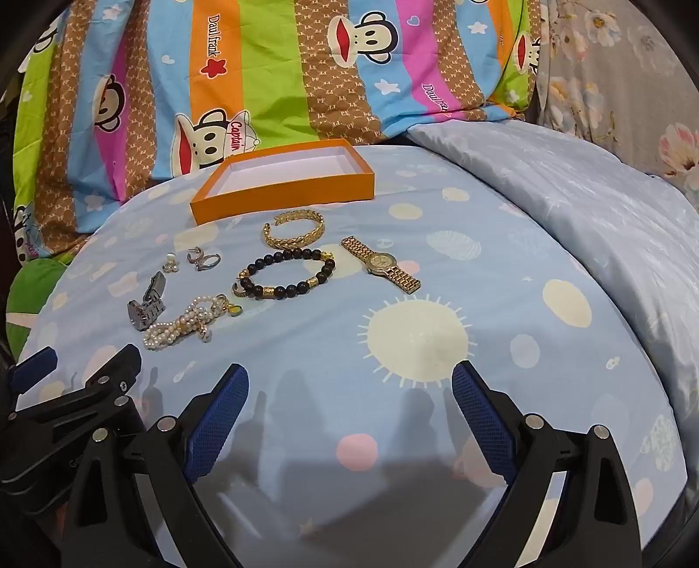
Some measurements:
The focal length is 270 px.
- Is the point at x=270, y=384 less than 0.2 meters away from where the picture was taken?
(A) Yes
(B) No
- (A) Yes
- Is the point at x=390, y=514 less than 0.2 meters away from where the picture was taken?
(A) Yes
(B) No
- (A) Yes
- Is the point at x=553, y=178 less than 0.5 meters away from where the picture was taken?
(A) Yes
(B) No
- (A) Yes
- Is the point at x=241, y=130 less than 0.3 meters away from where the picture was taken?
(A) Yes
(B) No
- (B) No
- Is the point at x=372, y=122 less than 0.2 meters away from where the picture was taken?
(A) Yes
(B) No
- (B) No
